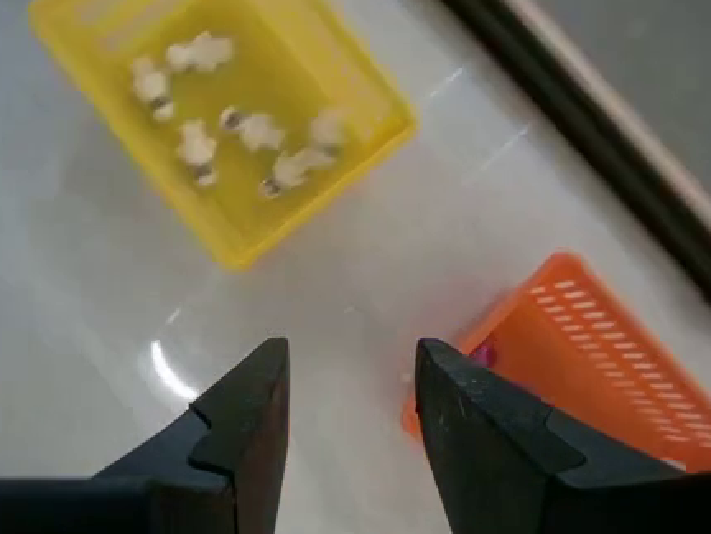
> How far away along the pointing direction is the orange-red basket near (560, 340) from the gripper fingertips, in inches? Format: JSON
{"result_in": 6.8}
> How far away along the pointing direction is the yellow basket near (302, 70) from the gripper fingertips, in inches? Format: JSON
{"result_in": 8.5}
> The gripper must shift which way to line up with the orange-red basket near (560, 340), left or right? Format: JSON
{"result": "right"}
> Gripper pointing at the yellow basket near (302, 70) with under 1 inch of offset from its axis? Format: JSON
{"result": false}
